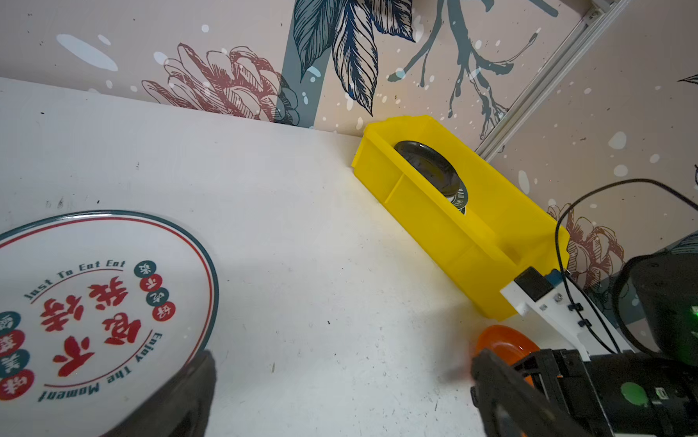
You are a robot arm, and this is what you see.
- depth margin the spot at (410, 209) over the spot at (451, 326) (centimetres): 5.8
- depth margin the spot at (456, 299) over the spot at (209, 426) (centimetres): 20.1
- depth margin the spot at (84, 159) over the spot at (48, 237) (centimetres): 7.8
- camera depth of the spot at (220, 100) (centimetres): 47.8
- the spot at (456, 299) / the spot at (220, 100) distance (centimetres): 52.2
